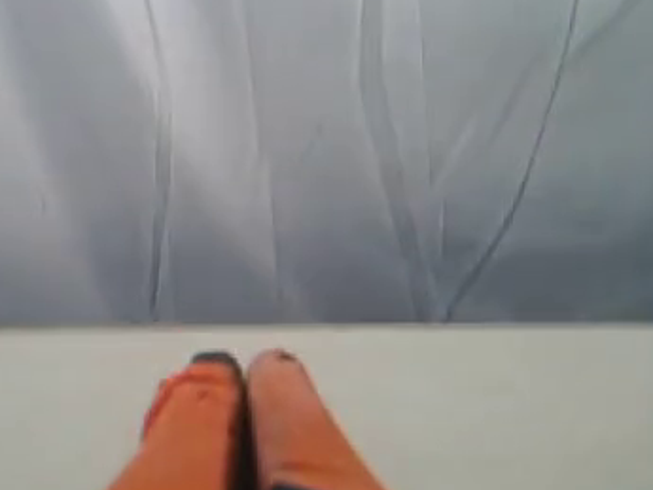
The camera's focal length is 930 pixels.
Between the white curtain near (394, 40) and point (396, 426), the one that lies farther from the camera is the white curtain near (394, 40).
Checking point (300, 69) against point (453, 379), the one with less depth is point (453, 379).
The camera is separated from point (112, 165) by 82.5 centimeters.
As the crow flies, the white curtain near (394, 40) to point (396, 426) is 33.2 centimeters.
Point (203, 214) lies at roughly 85.3 centimeters from the camera.
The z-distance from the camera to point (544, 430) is 63.9 centimeters.
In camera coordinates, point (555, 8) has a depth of 78.3 centimeters.
